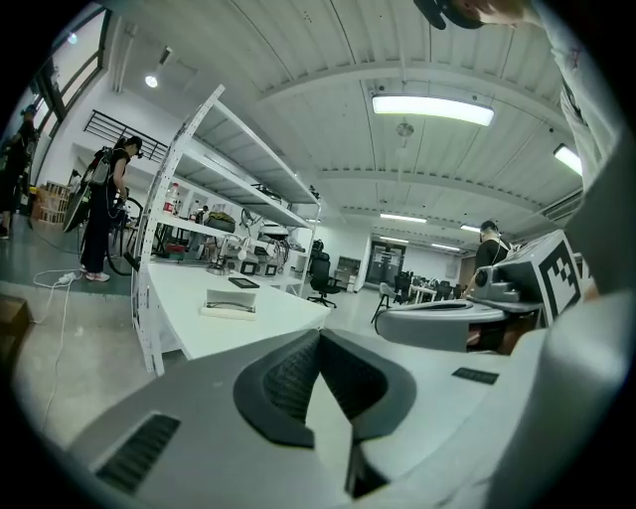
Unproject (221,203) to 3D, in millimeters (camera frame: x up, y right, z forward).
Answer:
(1630, -3155, 4358)

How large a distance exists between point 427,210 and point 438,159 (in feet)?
6.459

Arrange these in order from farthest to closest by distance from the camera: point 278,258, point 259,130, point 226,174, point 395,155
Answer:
point 259,130 → point 395,155 → point 278,258 → point 226,174

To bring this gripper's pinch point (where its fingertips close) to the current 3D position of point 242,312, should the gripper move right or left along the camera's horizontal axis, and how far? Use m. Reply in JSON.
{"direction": "left", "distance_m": 0.225}

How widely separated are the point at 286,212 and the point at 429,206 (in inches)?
142.10

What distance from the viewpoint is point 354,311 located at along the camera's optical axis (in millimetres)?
3092

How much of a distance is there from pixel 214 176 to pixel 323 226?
4166mm

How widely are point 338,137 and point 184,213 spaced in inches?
223.65

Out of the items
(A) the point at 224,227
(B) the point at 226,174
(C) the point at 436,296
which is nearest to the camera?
(B) the point at 226,174

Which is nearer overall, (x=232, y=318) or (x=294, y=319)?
(x=232, y=318)

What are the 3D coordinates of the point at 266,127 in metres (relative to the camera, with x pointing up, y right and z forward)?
(1.731, -0.686, 1.669)

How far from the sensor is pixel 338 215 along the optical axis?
467.6cm

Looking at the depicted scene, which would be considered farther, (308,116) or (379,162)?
(379,162)

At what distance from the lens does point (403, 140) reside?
4.793 ft

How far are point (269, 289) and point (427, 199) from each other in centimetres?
382.1

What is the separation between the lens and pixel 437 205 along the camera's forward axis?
9.781 feet

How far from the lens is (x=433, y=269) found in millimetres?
4206

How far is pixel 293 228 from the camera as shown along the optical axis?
2442 millimetres

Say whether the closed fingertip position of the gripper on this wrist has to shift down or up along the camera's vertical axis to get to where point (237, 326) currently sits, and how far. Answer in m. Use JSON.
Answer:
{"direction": "down", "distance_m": 0.144}

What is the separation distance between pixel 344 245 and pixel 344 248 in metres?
0.096

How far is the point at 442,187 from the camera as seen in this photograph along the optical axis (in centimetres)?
206.4

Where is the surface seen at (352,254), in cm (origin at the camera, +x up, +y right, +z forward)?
(-8.3, 112.5, 460.5)

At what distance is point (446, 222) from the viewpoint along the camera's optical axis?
355.6cm

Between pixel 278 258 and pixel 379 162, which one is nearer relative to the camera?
pixel 278 258

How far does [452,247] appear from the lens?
3.960 metres

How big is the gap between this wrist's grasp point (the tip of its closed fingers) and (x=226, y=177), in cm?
114.4

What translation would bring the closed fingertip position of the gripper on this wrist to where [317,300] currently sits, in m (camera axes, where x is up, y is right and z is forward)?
(-0.970, 0.017, 2.961)
